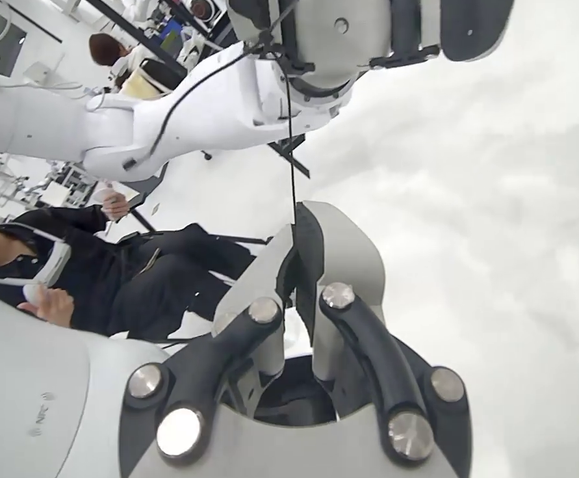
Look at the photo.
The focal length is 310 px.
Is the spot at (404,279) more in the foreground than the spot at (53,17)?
Yes.
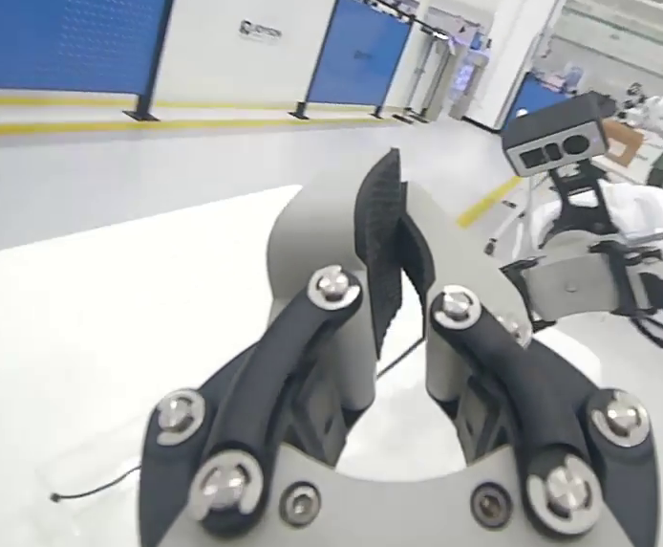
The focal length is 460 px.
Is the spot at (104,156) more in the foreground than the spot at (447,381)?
No.
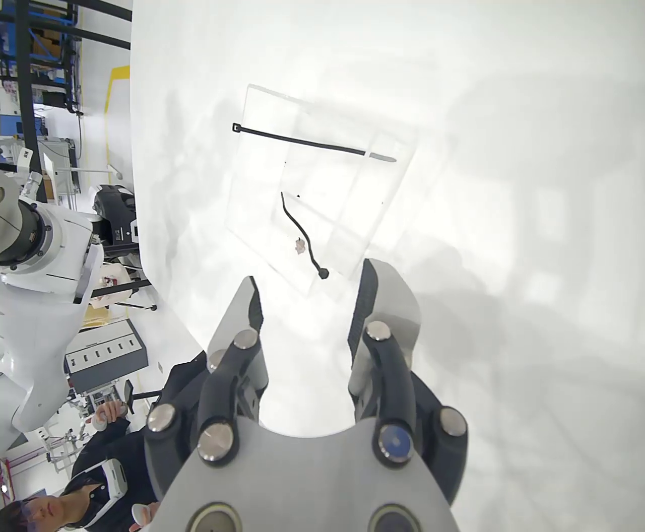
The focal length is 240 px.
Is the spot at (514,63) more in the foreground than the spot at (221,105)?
Yes.
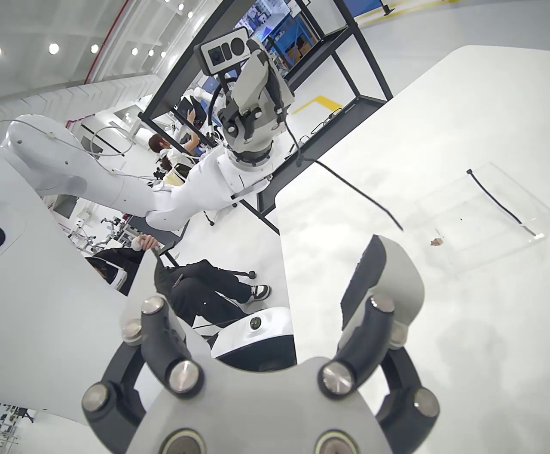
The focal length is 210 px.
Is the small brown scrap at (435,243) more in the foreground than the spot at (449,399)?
No.
